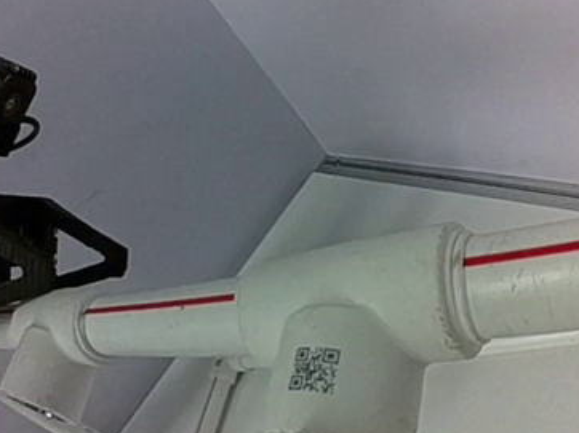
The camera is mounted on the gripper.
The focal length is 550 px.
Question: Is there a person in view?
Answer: No, nobody is visible.

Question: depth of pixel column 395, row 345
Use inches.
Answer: The camera is separated from pixel column 395, row 345 by 4.8 inches.

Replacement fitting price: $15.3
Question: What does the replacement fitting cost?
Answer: The replacement fitting costs $15.3.

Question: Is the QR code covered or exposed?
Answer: The QR code is exposed.

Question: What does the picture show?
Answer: White pipes with red stripes and joint fittings, one bearing a QR code, run in front of pale walls, with black gripper parts at the left edge.

